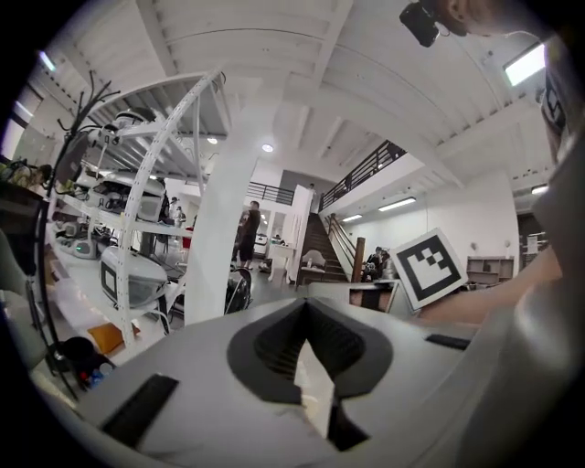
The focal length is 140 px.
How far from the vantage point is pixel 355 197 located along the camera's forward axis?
3.660 m

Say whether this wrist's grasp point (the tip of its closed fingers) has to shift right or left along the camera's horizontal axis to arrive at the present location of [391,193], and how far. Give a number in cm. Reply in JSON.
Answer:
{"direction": "right", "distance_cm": 215.0}

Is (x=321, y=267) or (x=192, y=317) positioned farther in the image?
(x=321, y=267)

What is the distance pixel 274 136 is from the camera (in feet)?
17.281

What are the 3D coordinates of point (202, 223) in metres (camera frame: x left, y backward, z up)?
(0.566, -0.706, 0.046)

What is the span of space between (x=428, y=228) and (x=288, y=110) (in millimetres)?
5438

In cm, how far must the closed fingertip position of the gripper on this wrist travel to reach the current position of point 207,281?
84.5

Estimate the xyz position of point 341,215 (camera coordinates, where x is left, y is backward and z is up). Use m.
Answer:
(-1.610, -5.192, 0.626)

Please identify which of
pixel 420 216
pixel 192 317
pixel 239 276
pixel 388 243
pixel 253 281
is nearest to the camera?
pixel 192 317

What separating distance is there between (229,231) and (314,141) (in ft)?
20.417

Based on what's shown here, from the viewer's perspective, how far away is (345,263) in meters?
3.751

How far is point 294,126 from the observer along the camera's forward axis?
4.648 m

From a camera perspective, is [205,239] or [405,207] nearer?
[205,239]

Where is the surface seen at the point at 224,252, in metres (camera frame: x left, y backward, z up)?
(0.477, -0.804, -0.135)

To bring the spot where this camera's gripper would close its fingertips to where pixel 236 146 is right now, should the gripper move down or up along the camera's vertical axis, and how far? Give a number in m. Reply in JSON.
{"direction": "up", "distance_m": 0.612}

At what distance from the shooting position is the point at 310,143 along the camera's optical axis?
5640 mm

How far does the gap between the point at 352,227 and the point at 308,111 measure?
182.13 inches

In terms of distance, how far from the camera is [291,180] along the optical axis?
6.427 meters

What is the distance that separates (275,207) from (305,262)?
403.1cm

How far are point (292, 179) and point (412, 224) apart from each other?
531.6cm

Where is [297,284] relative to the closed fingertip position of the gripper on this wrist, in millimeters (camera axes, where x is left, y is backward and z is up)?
(50, -2381, -951)

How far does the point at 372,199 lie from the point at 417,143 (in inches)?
85.86

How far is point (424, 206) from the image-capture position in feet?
8.201

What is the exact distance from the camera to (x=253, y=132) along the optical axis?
32.30 inches

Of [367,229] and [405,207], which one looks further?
[367,229]

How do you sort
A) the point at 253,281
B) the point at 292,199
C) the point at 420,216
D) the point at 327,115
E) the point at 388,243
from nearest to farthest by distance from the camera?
the point at 253,281 → the point at 420,216 → the point at 388,243 → the point at 327,115 → the point at 292,199

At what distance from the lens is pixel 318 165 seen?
654.0cm
